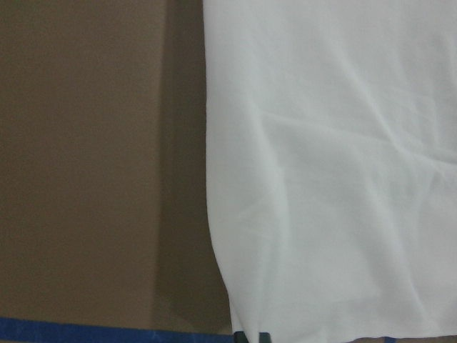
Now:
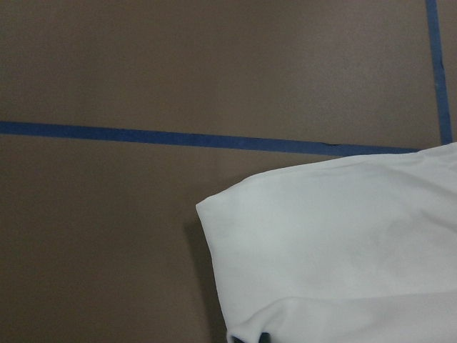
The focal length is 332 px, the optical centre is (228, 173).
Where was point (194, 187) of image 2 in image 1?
out of view
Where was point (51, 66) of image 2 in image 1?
out of view
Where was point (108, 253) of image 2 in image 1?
out of view
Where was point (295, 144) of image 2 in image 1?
out of view
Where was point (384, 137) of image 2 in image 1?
out of view
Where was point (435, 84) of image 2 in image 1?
out of view
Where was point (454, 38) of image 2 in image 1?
out of view
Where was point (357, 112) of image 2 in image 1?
out of view
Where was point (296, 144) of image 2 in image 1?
out of view
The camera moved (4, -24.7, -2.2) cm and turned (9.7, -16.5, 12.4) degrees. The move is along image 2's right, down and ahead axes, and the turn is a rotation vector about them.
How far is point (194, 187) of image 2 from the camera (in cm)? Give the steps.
Same point in image 1: out of view, so can't triangulate
Estimated depth: about 25.1 cm
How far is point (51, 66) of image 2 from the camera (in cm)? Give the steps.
Same point in image 1: out of view, so can't triangulate
Estimated depth: about 26.7 cm
